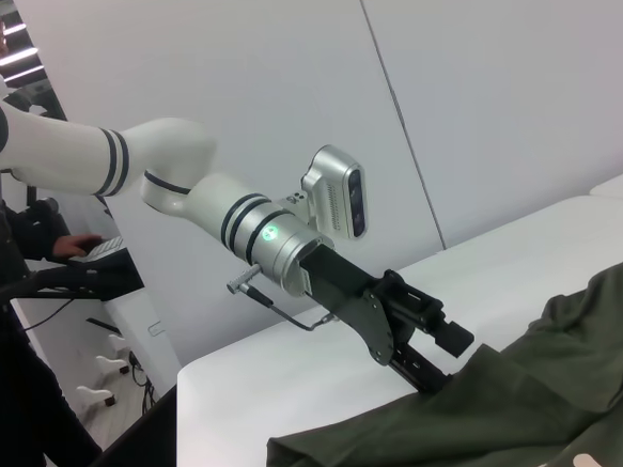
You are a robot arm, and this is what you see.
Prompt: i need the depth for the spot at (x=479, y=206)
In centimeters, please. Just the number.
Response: 93.5

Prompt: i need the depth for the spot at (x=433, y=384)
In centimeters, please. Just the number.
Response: 49.9

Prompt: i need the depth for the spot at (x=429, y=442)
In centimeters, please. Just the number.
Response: 44.5

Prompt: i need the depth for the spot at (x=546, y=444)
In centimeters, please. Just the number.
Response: 40.4

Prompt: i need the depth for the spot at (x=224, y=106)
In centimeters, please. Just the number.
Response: 85.9

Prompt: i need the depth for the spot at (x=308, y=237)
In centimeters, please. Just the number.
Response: 53.9

